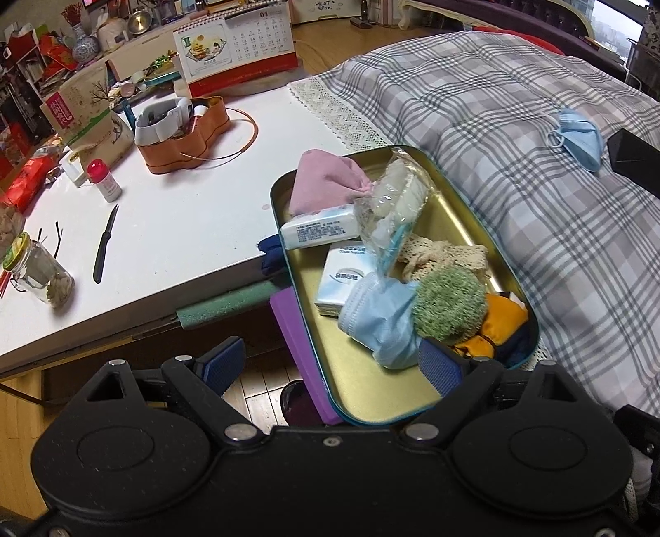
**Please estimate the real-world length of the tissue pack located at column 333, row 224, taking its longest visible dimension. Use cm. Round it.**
7

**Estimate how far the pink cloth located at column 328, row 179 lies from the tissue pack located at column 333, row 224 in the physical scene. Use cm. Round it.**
6

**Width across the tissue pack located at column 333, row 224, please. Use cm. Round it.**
3

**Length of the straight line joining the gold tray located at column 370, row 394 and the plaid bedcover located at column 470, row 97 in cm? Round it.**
39

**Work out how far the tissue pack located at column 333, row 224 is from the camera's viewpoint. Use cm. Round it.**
28

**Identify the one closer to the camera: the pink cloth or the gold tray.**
gold tray

